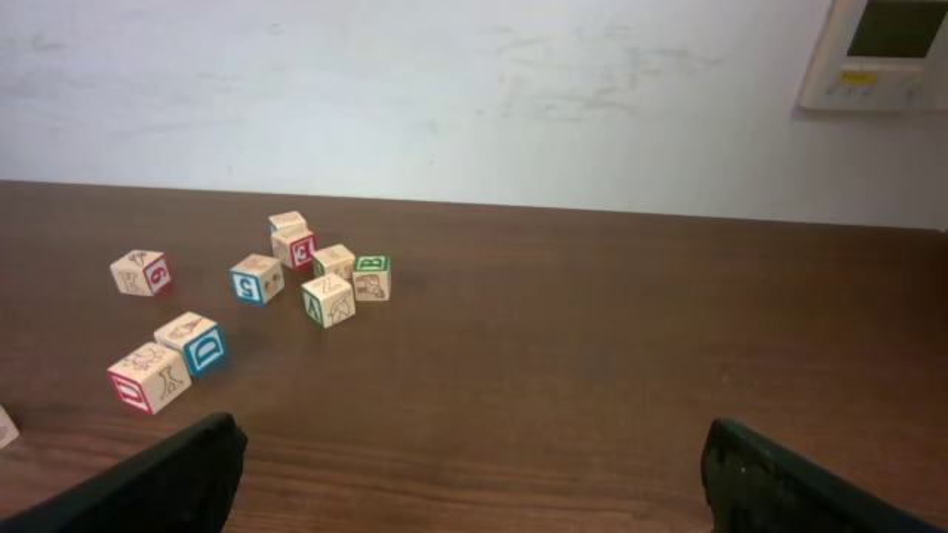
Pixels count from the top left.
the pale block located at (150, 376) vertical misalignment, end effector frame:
down by 11.7 centimetres
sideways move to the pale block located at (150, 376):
left by 20.2 centimetres
